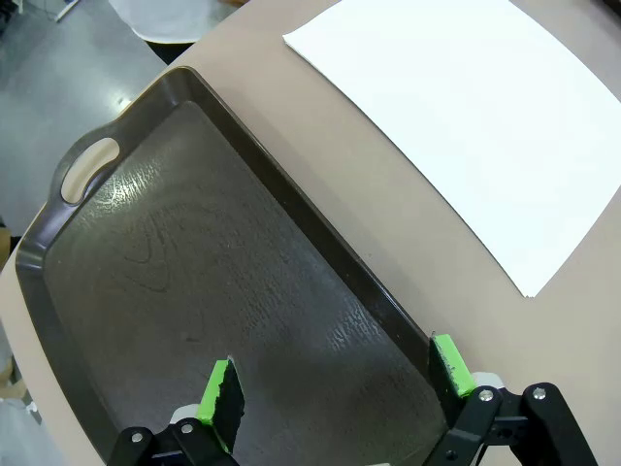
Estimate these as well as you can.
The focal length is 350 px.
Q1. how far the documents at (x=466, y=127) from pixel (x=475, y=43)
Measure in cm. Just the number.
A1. 9.2

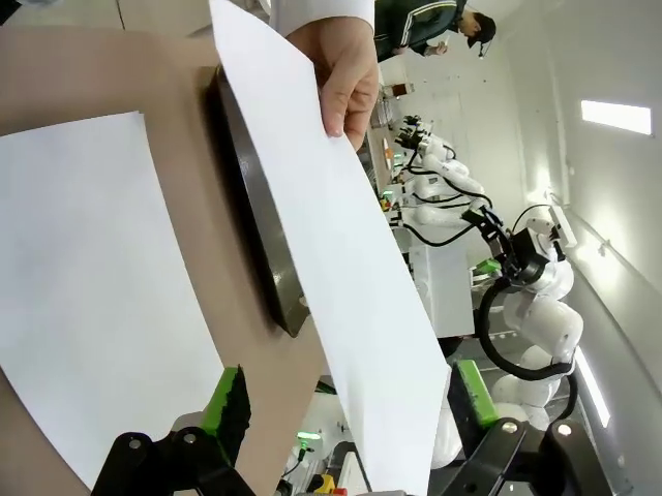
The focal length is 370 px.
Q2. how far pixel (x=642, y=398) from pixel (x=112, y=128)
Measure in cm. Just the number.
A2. 380.1

